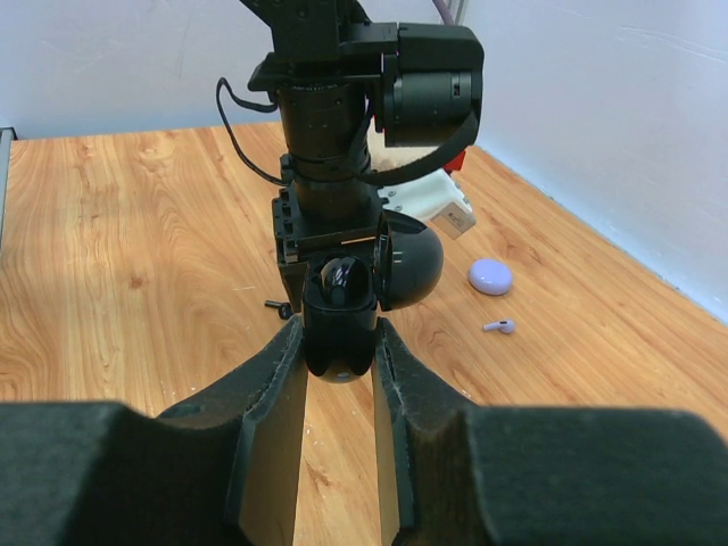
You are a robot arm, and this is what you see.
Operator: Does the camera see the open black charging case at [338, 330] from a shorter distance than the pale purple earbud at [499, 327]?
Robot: Yes.
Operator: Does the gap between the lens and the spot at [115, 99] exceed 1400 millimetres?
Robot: No.
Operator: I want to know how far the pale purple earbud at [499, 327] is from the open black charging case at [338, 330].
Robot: ~368 millimetres
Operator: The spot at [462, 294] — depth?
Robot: About 490 millimetres from the camera.
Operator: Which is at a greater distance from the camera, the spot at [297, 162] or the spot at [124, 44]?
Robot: The more distant is the spot at [124, 44].
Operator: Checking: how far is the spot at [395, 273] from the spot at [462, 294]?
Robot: About 390 millimetres.
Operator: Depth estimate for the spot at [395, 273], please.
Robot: Maybe 115 millimetres.
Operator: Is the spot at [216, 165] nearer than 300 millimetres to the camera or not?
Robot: No.
